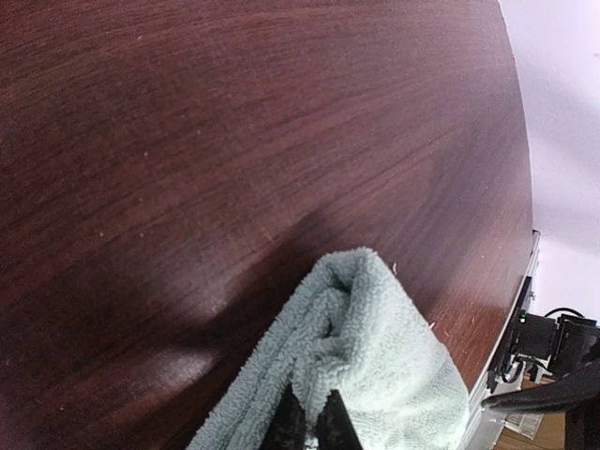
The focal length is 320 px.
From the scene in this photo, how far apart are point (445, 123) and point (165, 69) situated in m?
0.166

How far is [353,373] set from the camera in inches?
3.35

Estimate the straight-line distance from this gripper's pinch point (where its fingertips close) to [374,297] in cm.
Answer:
3.9

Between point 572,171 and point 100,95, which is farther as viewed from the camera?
point 572,171

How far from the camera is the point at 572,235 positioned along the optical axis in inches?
17.72

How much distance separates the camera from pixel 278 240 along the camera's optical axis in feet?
0.341

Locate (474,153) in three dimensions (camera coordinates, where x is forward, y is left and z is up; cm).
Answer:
(21.6, -12.9, 6.3)

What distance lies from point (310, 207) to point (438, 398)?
112 mm

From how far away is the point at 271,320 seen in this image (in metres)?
0.105

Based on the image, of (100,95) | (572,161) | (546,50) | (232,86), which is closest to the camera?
(100,95)

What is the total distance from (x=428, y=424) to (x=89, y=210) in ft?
0.546

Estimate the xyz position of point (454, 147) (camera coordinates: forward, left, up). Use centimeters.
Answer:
(18.8, -9.7, 5.7)

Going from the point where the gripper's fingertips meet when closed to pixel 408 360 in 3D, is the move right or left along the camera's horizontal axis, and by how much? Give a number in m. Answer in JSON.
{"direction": "right", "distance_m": 0.037}

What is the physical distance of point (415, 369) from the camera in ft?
0.374

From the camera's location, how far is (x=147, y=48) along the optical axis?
6.7 cm

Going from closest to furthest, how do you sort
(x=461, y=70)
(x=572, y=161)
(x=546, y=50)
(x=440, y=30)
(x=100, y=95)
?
(x=100, y=95) < (x=440, y=30) < (x=461, y=70) < (x=546, y=50) < (x=572, y=161)

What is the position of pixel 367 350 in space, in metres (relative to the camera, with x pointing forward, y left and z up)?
(0.088, -0.018, -0.034)

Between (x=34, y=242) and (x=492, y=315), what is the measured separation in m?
0.379

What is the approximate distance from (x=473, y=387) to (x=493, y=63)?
360 millimetres

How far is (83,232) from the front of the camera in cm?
6.4

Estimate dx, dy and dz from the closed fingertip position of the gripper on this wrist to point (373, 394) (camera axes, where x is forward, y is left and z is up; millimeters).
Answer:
(7, -22, -4)

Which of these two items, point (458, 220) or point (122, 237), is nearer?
point (122, 237)

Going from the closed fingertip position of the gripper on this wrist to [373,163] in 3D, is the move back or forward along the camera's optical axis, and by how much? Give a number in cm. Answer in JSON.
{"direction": "forward", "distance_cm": 3.9}

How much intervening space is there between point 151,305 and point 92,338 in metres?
0.019

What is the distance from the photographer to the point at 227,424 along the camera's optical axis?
87mm

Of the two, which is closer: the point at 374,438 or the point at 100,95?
the point at 100,95

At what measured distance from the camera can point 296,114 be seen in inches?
4.05
